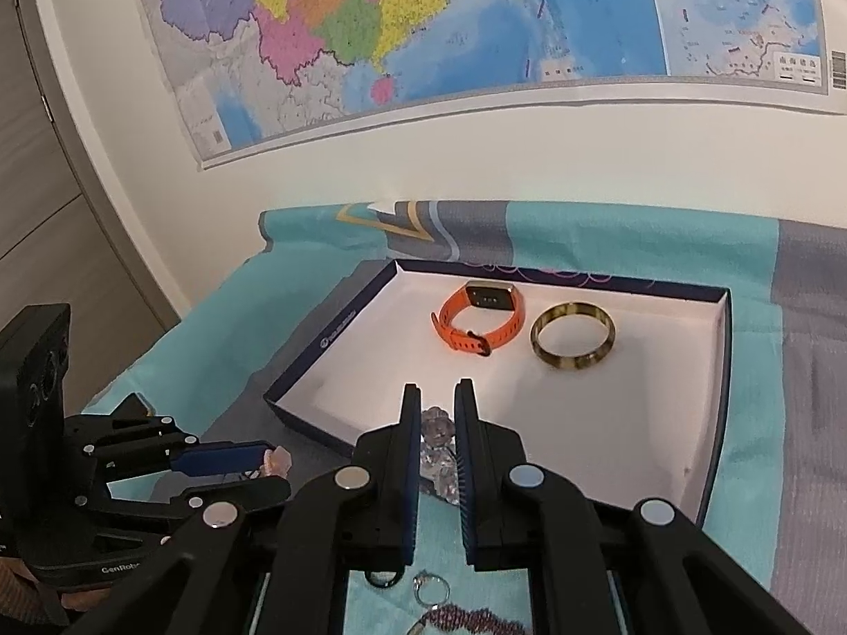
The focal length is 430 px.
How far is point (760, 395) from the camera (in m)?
0.201
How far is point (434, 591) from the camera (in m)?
0.181
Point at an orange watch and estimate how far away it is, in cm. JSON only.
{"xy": [484, 295], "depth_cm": 34.3}
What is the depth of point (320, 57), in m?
0.415
